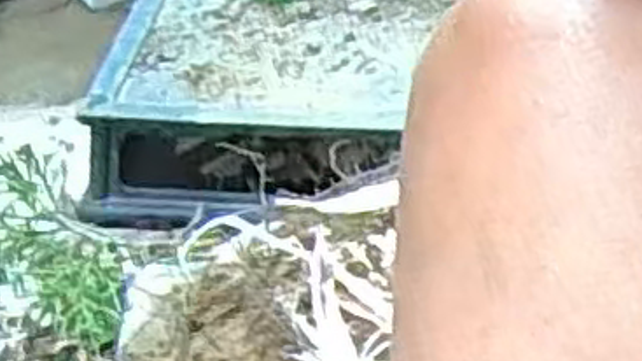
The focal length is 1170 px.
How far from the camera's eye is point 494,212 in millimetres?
147

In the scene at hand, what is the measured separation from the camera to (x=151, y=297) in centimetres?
25.3

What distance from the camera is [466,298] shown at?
147 mm

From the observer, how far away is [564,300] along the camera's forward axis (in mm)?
137

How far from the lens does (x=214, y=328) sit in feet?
0.787

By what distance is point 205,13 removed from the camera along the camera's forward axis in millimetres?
575

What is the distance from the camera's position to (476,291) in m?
0.146

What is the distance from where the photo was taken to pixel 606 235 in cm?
13.7

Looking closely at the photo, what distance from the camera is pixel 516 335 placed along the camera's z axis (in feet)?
0.459
